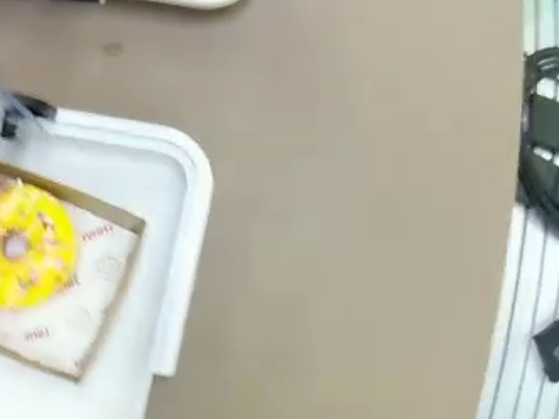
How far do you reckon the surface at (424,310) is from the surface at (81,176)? The distance is about 28.9 cm.
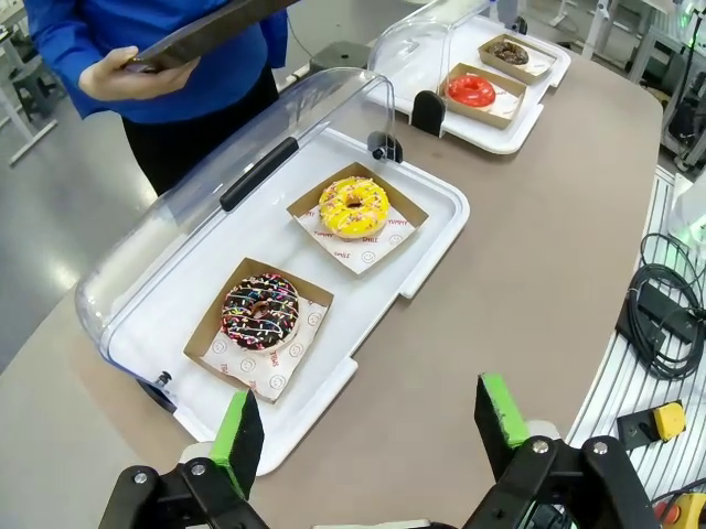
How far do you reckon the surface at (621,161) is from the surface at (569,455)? The distance is about 71.6 cm.
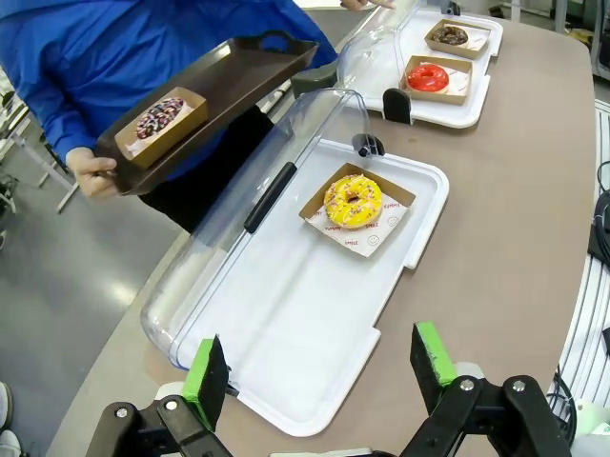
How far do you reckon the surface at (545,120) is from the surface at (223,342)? The distance is about 71.9 cm.
